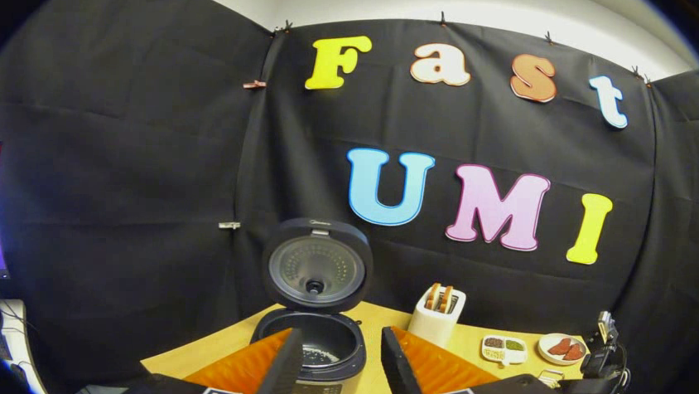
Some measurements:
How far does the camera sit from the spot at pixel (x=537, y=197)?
~79 cm
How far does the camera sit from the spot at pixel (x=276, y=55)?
~124 cm
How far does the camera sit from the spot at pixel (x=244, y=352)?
~10 cm
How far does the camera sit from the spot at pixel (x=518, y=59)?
~78 cm
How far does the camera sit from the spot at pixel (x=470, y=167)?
~89 cm
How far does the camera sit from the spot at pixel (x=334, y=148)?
~110 cm
